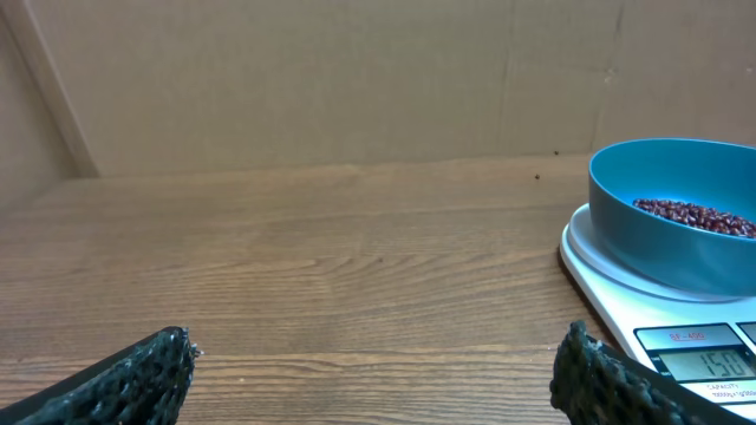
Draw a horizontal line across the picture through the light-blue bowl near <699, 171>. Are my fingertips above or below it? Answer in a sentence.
The fingertips appear below the light-blue bowl near <699, 171> in the picture.
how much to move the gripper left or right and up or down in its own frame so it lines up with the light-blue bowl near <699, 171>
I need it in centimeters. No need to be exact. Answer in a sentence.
The sideways and vertical offset from the gripper's axis to the light-blue bowl near <699, 171> is 30 centimeters right and 5 centimeters down.
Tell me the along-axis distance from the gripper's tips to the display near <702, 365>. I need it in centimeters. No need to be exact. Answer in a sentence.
Along the tool axis, the display near <702, 365> sits beyond the tool tip by 11 centimeters.
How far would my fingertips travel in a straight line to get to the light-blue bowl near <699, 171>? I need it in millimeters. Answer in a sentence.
From the fingertips, the distance to the light-blue bowl near <699, 171> comes to 400 millimeters.
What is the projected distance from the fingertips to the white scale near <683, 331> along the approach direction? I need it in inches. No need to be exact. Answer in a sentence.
In the gripper's forward direction, the gap from the tips to the white scale near <683, 331> measures 5 inches.
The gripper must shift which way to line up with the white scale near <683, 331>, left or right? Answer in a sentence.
To bring the tool in line with the white scale near <683, 331>, nudge it right.
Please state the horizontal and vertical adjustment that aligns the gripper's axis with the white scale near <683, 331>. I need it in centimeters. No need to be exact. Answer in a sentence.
The in-plane displacement from the gripper axis to the white scale near <683, 331> amounts to 22 centimeters right and 12 centimeters down.
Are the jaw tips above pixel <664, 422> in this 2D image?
Yes.
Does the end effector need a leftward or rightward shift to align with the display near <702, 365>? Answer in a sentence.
To line up with the display near <702, 365>, the gripper must shift right.
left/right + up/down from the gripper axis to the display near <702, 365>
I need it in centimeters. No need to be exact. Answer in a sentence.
The in-plane displacement from the gripper axis to the display near <702, 365> amounts to 21 centimeters right and 13 centimeters down.
